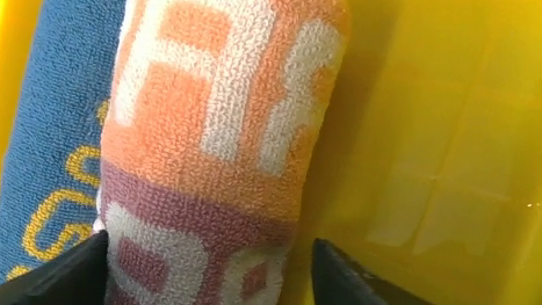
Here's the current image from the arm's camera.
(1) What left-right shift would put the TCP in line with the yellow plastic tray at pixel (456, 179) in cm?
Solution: 6.9 cm right.
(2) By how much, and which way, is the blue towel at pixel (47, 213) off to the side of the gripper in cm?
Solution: 5.9 cm left.
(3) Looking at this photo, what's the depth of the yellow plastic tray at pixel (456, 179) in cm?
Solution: 12.5 cm.
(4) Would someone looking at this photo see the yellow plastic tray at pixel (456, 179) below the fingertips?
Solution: No.
